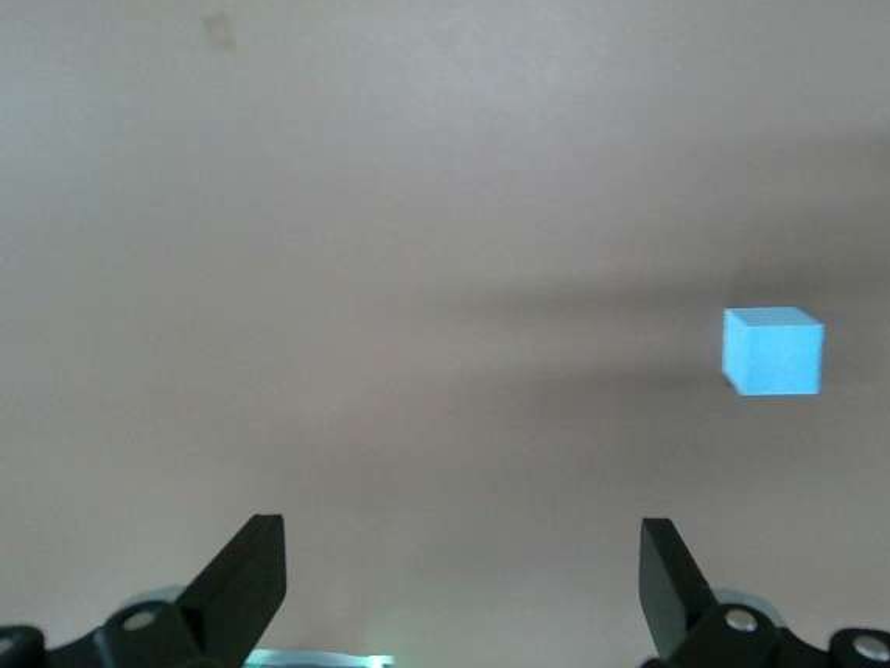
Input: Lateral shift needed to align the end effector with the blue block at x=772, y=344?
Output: 9.1 in to the right.
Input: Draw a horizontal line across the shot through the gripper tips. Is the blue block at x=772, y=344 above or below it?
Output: Above.
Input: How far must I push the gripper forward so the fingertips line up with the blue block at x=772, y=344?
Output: 12.9 in.
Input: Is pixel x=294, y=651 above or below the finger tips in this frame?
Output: Below.
